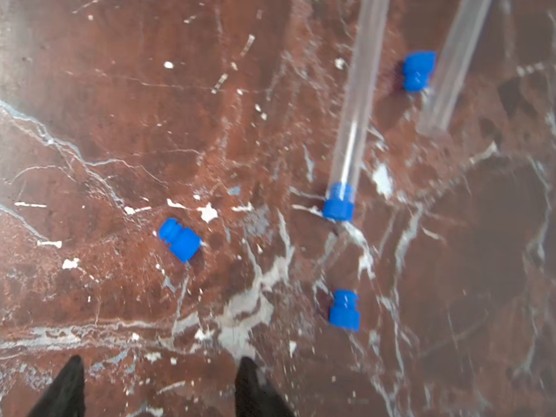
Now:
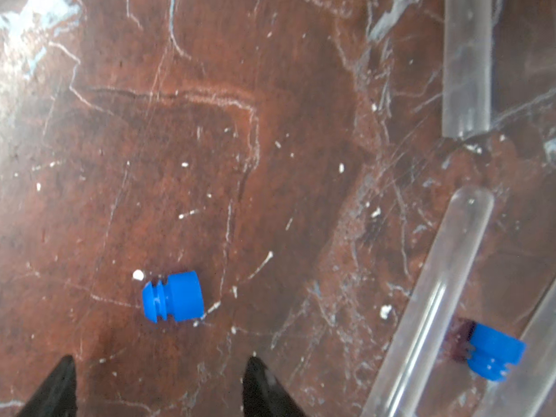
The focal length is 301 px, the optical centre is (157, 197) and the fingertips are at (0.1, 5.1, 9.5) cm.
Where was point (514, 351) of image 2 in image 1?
[429, 60]
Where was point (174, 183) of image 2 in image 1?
out of view
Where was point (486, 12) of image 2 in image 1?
out of view
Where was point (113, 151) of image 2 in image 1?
out of view
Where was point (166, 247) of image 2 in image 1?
[182, 43]
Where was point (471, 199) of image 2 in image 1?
out of view
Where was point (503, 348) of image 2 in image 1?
[421, 62]
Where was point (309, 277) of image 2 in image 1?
[281, 48]
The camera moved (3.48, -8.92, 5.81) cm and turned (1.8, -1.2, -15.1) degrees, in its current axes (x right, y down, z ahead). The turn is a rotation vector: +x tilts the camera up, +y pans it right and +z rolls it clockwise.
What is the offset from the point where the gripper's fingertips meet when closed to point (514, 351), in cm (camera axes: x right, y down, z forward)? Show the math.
In image 1: (429, 60)
Lens distortion: small, but non-square pixels can throw off triangulation
Estimated depth ≈ 13.0 cm
Right of the camera ≈ 15.5 cm
Down from the camera ≈ 6.2 cm
Offset = (right, down, depth) - fingertips = (15.5, 6.2, 13.0) - (0.1, 5.1, 9.5) = (15.4, 1.1, 3.5) cm
Between the fingers? no
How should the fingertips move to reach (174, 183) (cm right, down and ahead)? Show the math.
In image 1: out of view, so can't triangulate
Estimated depth ≈ 11.9 cm
Right of the camera = (x - centre x) × depth / focal length = (174 - 157) × 11.9 / 301 = 0.7 cm
Down from the camera = (y - centre y) × depth / focal length = (183 - 197) × 11.9 / 301 = -0.6 cm
Offset = (right, down, depth) - fingertips = (0.7, -0.6, 11.9) - (0.1, 5.1, 9.5) = (0.6, -5.7, 2.4) cm
Between the fingers? no
